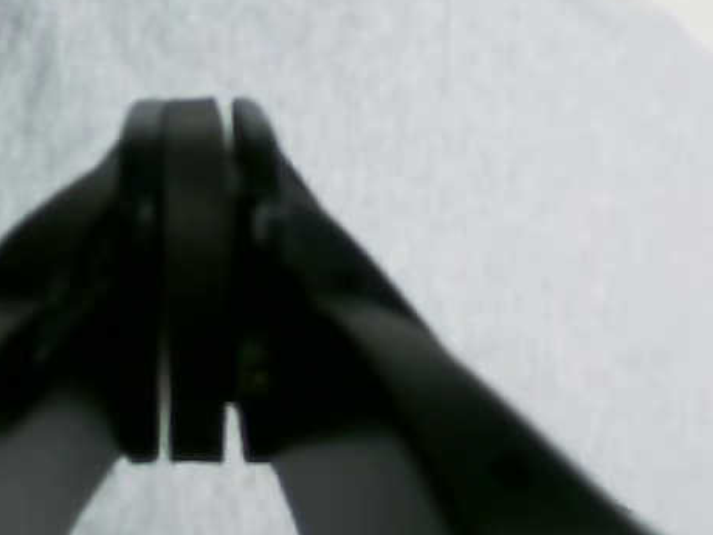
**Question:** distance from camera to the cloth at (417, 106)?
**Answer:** Approx. 0.303 m.

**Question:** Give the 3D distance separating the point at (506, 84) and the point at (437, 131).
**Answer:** Approx. 0.040 m.

